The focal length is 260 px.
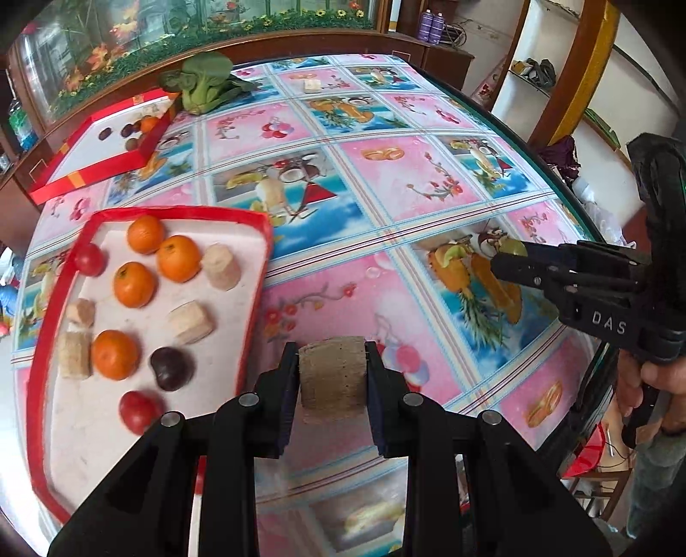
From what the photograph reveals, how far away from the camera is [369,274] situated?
0.648 ft

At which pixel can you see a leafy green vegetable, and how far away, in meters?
(202, 84), 0.275 meters

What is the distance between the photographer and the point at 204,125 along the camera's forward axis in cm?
29.7

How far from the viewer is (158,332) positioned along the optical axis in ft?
0.529

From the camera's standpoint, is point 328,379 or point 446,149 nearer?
point 328,379

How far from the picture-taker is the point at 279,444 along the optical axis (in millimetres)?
67

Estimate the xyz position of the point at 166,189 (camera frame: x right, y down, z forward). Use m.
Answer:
(-0.176, -0.098, 0.233)

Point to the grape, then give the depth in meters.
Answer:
(515,247), 0.149 meters

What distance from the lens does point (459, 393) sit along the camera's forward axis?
0.508ft

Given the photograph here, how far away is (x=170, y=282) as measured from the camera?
18.1 cm

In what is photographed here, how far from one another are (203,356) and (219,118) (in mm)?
333

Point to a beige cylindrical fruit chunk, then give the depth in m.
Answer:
(332, 379), 0.098 m

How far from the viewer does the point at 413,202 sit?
0.782ft

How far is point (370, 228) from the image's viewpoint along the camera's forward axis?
0.716 feet

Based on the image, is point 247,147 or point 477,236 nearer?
point 477,236

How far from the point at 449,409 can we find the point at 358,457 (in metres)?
0.068

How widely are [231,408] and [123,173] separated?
13.96 inches

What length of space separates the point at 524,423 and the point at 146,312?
0.989 feet

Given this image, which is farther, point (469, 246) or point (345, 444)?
point (469, 246)

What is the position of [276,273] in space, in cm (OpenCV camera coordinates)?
(-3.9, -0.6, 19.3)
